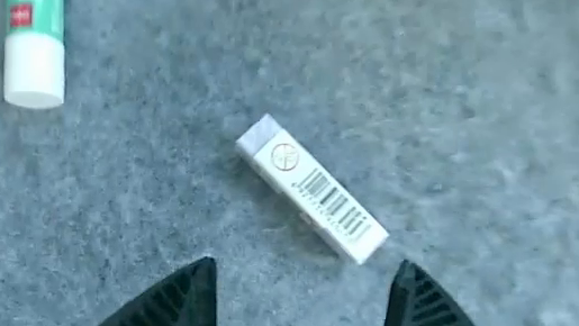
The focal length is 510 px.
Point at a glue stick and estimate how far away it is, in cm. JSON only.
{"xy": [34, 7], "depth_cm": 17.7}
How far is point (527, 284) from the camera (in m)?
0.19
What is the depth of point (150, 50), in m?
0.20
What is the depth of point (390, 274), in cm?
18.4
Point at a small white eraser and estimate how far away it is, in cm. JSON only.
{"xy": [311, 190], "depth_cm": 17.2}
